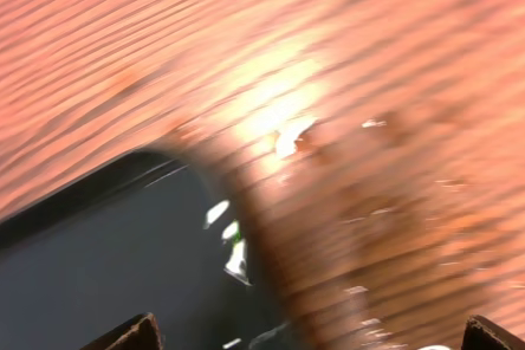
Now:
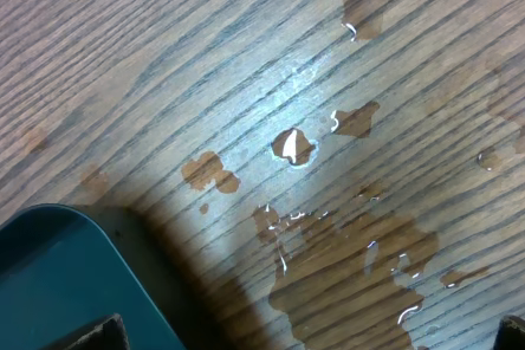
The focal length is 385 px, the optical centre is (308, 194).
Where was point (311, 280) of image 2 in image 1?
[387, 263]
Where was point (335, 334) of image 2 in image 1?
[402, 320]
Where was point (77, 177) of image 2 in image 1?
[161, 128]
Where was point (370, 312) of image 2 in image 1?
[440, 302]
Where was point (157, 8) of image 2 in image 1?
out of view
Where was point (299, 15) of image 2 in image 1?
out of view
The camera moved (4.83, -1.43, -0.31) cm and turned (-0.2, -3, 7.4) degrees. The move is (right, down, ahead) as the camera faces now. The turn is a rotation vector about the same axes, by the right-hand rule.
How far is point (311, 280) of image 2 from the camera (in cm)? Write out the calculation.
Match in image 1: (387, 263)
Lens distortion: small
Without the rotation = (387, 263) rotated by (0.2, 3, -7.4) degrees = (416, 250)
Shift in x = 416 - 311 = 105 px
Pixels from centre = 416 - 308 = 108 px
Depth = (focal length × move right - pixels from centre × move ahead) / shift = (385 × 4.83 - 108 × (-0.31)) / 105 = (1859.55 - (-33.48)) / 105 = 1893.03 / 105 = 18.0 cm
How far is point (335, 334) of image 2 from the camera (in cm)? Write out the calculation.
Match in image 1: (402, 320)
Lens distortion: small
Without the rotation = (402, 320) rotated by (0.2, 3, -7.4) degrees = (439, 306)
Shift in x = 439 - 335 = 104 px
Pixels from centre = 439 - 308 = 131 px
Depth = (focal length × move right - pixels from centre × move ahead) / shift = (385 × 4.83 - 131 × (-0.31)) / 104 = (1859.55 - (-40.61)) / 104 = 1900.16 / 104 = 18.3 cm
